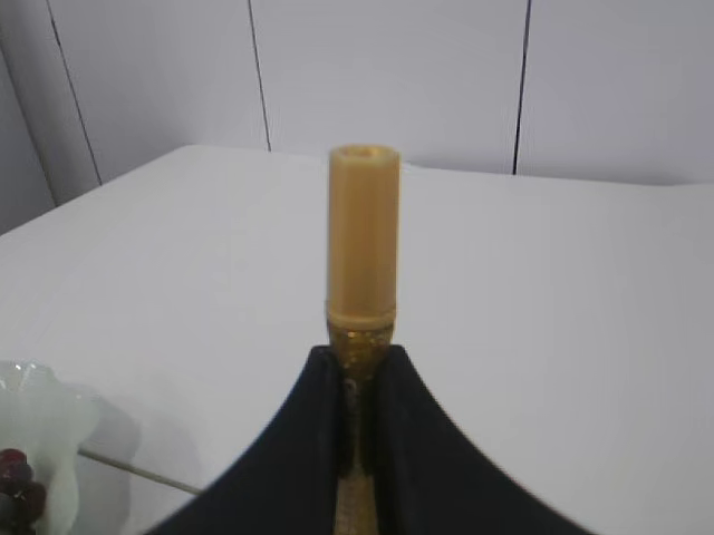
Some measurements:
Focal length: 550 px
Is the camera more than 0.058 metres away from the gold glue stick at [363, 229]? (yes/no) yes
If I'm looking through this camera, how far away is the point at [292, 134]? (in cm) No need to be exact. Around 89 centimetres.
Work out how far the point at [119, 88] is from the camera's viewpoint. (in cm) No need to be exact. Roughly 102 centimetres from the viewpoint.
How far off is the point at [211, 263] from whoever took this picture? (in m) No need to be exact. Roughly 0.60 metres.
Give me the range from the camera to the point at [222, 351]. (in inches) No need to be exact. I'd estimate 18 inches.
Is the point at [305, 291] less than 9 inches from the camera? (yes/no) no
